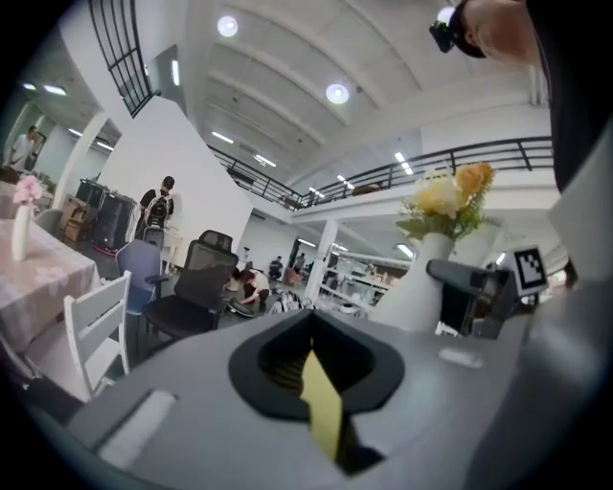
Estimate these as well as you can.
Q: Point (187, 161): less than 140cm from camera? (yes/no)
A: no
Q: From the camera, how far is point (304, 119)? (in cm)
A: approximately 477.7cm
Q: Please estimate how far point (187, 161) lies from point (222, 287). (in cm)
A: approximately 304.2cm
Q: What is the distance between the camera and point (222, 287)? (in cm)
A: approximately 119.0cm
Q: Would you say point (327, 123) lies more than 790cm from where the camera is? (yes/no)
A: no
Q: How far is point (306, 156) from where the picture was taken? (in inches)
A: approximately 259.6in
